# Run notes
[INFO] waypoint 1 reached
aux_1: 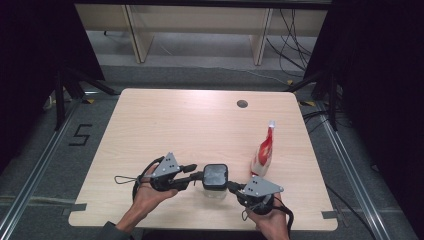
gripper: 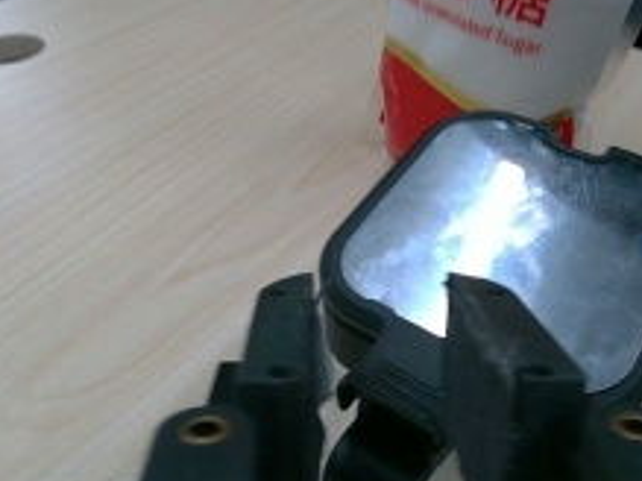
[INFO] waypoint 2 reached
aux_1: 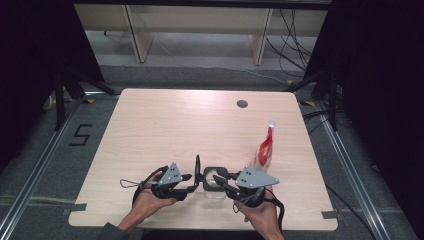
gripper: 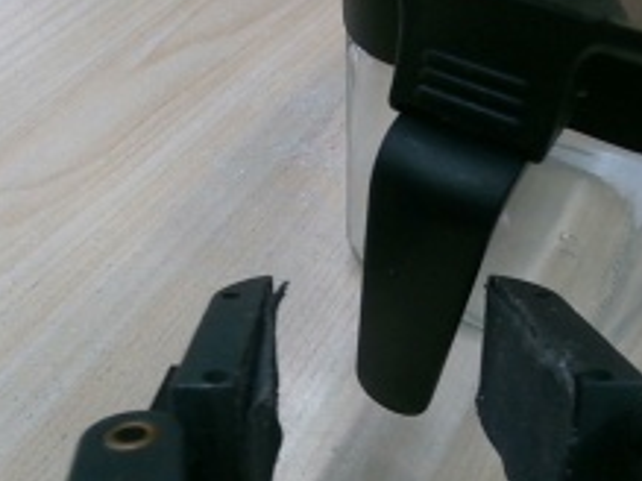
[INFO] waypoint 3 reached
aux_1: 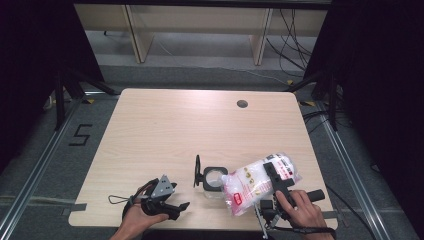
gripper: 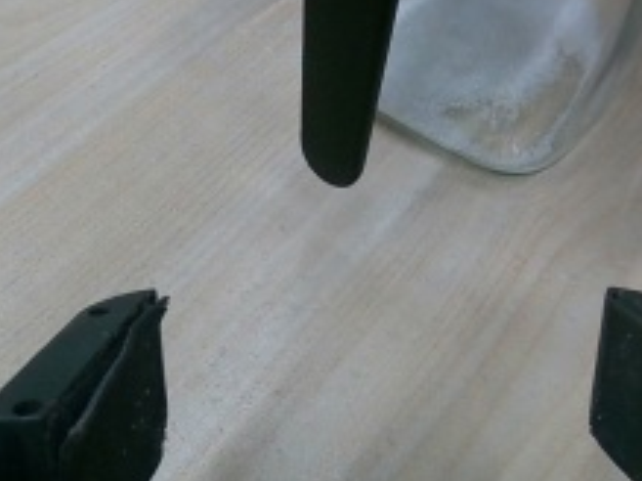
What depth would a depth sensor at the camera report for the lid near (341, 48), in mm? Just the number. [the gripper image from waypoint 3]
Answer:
117
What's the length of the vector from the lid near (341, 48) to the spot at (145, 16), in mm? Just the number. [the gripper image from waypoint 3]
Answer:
109
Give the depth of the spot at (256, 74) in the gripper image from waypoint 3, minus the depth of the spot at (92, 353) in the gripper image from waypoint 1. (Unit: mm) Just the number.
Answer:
-52
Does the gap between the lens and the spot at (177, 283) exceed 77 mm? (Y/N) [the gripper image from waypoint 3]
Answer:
Y
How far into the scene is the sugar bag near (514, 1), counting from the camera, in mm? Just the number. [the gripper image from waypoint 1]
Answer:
235
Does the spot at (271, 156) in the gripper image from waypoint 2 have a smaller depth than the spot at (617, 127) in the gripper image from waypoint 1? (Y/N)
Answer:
Y
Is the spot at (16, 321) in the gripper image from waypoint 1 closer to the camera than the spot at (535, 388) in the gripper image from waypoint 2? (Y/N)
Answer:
N
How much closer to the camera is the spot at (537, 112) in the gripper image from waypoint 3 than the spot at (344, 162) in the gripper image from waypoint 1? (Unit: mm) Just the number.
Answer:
163
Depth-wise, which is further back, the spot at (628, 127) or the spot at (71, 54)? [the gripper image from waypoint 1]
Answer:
spot at (71, 54)
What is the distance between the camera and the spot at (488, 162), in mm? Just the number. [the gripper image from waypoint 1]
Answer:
159
